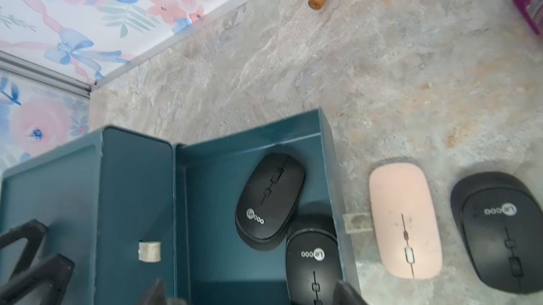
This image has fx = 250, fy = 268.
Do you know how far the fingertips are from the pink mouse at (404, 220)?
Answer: 22.6cm.
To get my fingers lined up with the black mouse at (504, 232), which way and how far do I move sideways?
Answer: Right: 21.6cm.
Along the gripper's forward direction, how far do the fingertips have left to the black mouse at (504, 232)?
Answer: 10.6cm.
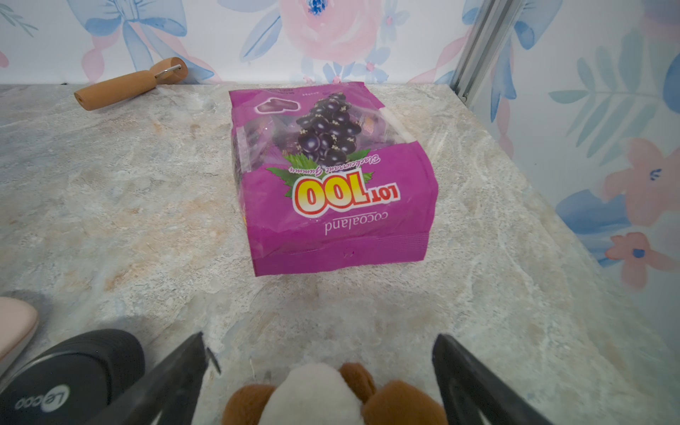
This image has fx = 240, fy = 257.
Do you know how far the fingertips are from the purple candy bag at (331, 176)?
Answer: 9.8cm.
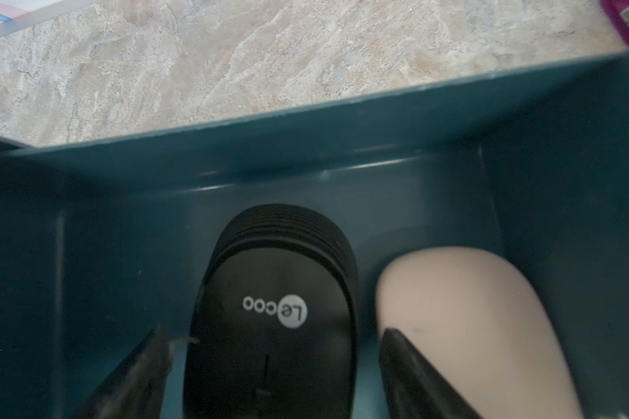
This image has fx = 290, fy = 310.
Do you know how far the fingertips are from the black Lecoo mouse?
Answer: 0.7cm.
